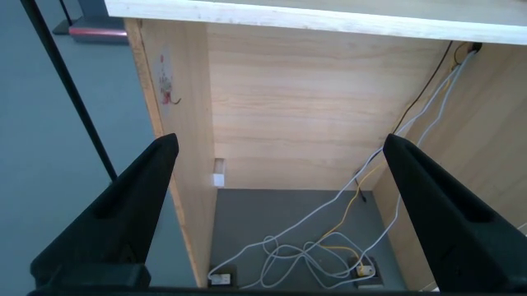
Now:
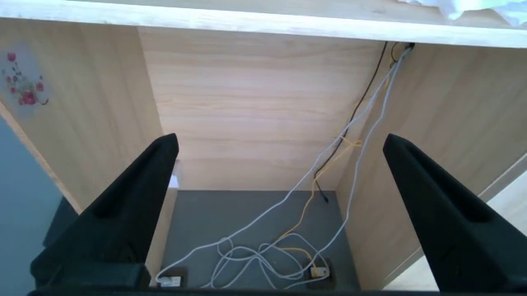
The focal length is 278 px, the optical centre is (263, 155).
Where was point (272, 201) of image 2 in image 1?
[314, 200]
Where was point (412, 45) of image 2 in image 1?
[478, 47]
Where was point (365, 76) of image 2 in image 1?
[421, 78]
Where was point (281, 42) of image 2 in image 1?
[346, 43]
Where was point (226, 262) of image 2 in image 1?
[273, 260]
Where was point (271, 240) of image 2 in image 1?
[315, 239]
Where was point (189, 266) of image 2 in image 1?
[237, 264]
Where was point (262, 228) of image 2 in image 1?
[305, 228]
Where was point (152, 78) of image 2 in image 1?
[213, 78]
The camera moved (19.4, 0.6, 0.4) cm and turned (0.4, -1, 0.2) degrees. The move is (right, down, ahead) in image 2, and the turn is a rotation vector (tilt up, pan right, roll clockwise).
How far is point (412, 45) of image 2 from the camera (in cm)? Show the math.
Same point in image 1: (478, 47)
Lens distortion: small
Without the rotation = (478, 47) rotated by (-0.4, 1, -0.2) degrees = (485, 47)
Disparity in x = 485 - 412 = 73 px
Pixels from centre = 485 - 263 = 222 px
Depth = (focal length * move right - pixels from centre * move ahead) / disparity = (278 * 19.4 - 222 * 0.4) / 73 = (5393.2 - 88.8) / 73 = 5304.4 / 73 = 72.7 cm
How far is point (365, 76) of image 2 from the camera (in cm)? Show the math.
Same point in image 1: (421, 78)
Lens distortion: small
Without the rotation = (421, 78) rotated by (-0.4, 1, -0.2) degrees = (427, 79)
Disparity in x = 427 - 365 = 62 px
Pixels from centre = 427 - 263 = 164 px
Depth = (focal length * move right - pixels from centre * move ahead) / disparity = (278 * 19.4 - 164 * 0.4) / 62 = (5393.2 - 65.6) / 62 = 5327.6 / 62 = 85.9 cm
